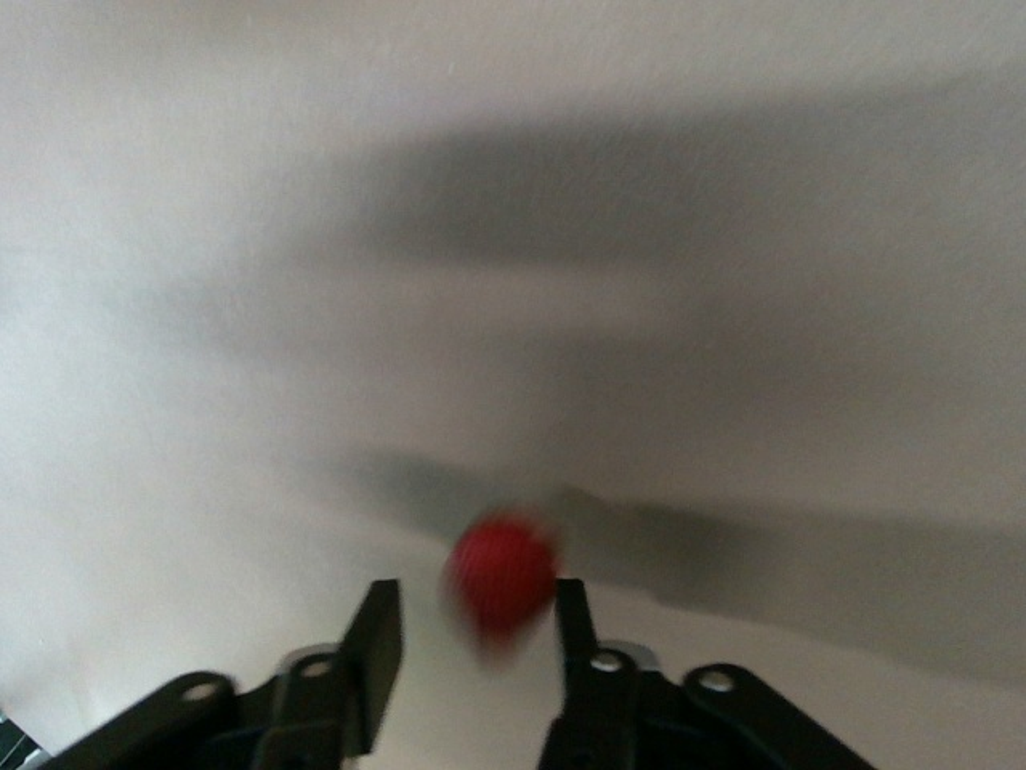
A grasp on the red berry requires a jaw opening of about 2.6cm.
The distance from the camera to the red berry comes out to 15.0cm.
